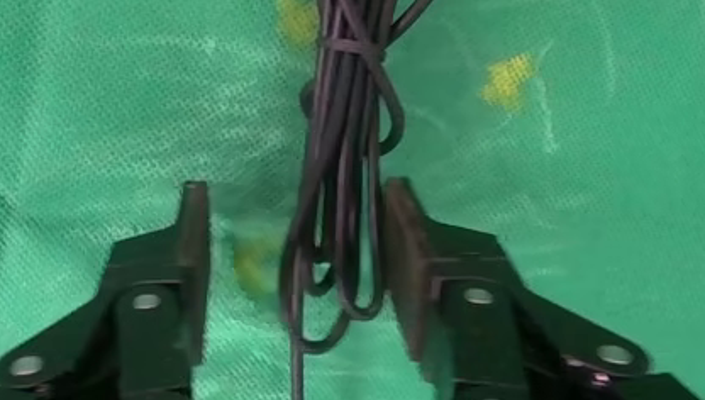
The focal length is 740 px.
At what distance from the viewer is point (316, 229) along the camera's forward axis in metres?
0.172

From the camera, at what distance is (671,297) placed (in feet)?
0.747

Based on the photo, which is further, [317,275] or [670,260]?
[670,260]

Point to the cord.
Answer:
(349, 34)

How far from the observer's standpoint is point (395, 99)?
0.166 meters

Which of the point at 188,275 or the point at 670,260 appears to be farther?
the point at 670,260

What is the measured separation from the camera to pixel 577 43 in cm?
19.5

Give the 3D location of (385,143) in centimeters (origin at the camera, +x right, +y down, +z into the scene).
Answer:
(0.7, -1.4, 18.0)

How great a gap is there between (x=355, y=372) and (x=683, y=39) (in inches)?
4.82

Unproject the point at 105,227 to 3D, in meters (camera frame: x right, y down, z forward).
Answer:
(-0.057, 0.006, 0.164)

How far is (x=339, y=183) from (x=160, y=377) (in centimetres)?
7.4

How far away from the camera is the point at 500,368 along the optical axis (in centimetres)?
11.1

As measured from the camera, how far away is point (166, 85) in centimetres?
16.1

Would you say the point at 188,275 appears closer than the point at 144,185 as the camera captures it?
Yes

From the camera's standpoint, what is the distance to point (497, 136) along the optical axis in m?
0.194

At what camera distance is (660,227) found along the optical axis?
0.720ft

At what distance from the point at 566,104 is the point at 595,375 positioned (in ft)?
0.328

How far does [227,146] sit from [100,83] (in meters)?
0.032
